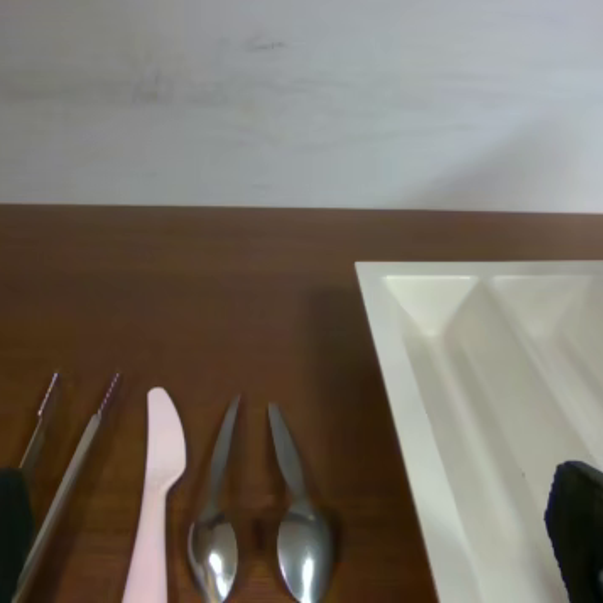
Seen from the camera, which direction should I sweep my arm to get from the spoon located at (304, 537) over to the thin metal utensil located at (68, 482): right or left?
Left
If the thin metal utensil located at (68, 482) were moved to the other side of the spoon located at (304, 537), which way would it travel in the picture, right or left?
Right
